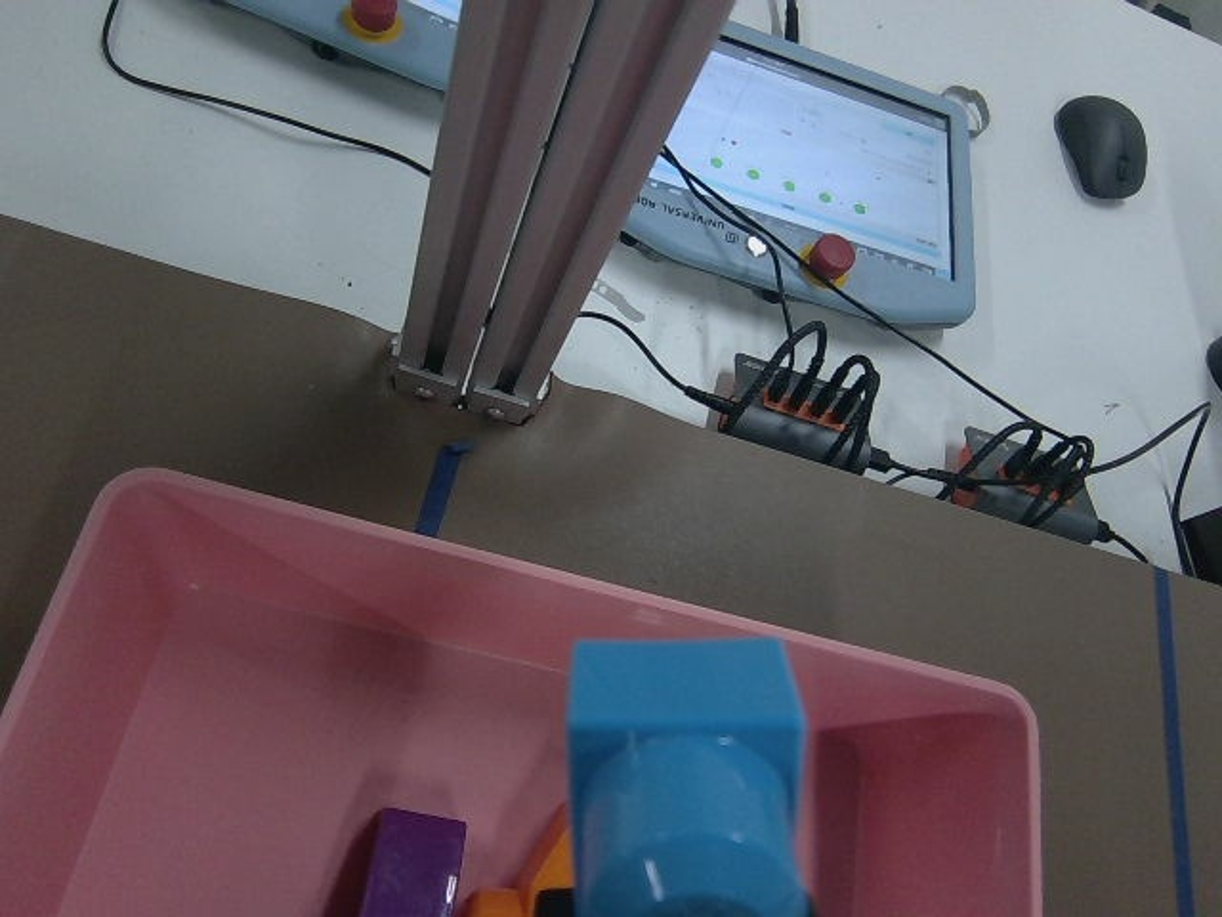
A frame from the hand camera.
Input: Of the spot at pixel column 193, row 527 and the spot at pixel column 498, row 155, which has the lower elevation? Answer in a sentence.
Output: It's the spot at pixel column 193, row 527.
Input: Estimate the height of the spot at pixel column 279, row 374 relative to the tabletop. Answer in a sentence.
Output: It's 0.00 meters up.
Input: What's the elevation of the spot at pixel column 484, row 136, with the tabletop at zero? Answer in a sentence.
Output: Its height is 0.17 meters.
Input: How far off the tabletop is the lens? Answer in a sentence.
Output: It's 0.38 meters up.
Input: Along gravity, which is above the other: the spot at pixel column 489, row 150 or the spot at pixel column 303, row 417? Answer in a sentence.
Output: The spot at pixel column 489, row 150 is higher.
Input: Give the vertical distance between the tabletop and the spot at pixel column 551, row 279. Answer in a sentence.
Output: Its height is 0.11 meters.
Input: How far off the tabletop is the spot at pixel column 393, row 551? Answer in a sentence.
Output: It's 0.09 meters up.
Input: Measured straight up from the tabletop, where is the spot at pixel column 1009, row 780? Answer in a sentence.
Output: It's 0.09 meters up.
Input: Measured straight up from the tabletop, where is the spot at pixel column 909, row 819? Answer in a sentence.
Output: Its height is 0.04 meters.
